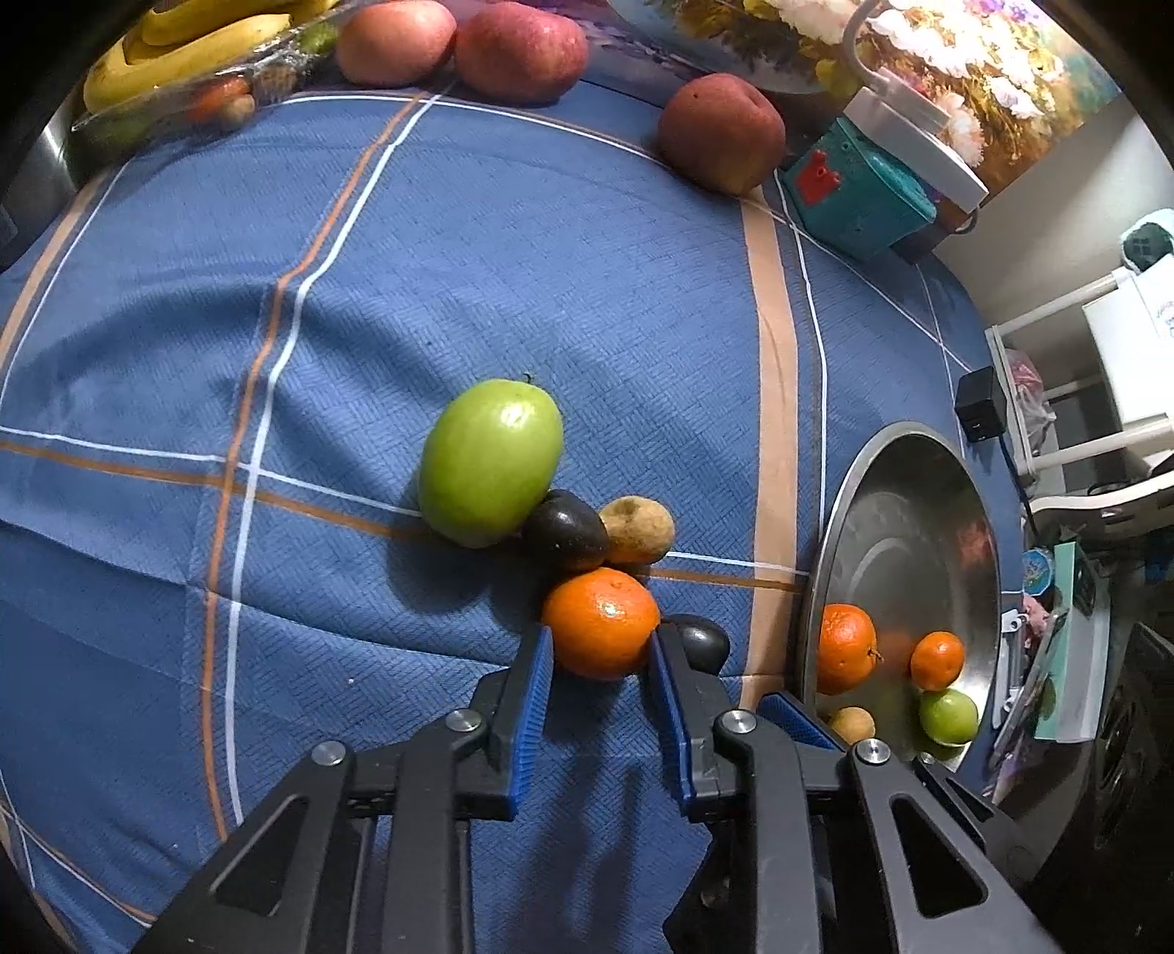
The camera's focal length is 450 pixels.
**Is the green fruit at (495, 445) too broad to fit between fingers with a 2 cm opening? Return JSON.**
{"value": true}

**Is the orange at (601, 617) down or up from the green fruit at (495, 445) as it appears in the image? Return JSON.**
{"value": "down"}

